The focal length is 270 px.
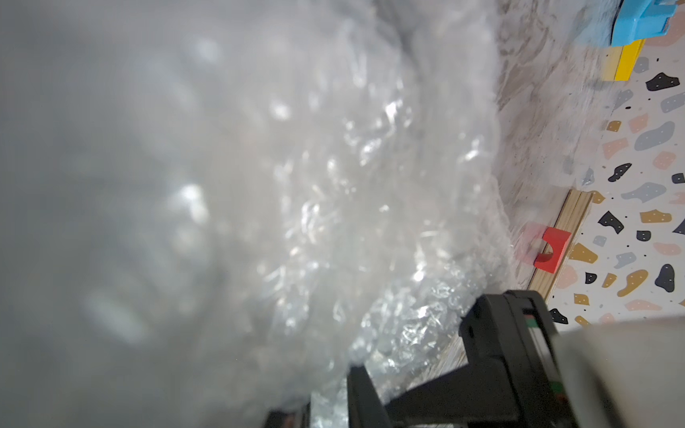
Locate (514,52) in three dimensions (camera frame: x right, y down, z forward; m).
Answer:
(0.094, -0.083, 0.151)

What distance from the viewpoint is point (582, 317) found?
24.86 inches

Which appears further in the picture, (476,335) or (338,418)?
(476,335)

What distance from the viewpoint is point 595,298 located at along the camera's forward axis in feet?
2.03

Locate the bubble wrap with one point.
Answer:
(322, 183)

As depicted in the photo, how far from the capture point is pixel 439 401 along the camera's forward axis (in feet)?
0.37

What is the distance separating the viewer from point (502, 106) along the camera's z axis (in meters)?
0.16

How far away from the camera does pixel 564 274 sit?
65.0 centimetres

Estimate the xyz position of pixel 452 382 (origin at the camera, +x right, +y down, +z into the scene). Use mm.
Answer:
(46, 67, 117)

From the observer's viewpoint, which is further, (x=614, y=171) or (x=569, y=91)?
(x=614, y=171)

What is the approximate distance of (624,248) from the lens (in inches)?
23.16

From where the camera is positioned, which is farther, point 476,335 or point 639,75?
point 639,75

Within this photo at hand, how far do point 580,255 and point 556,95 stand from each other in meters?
0.56

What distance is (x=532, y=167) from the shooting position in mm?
254

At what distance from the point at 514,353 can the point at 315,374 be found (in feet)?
0.30

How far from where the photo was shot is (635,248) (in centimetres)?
57.9

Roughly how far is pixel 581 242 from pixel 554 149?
1.566ft

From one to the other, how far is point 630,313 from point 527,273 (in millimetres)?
360
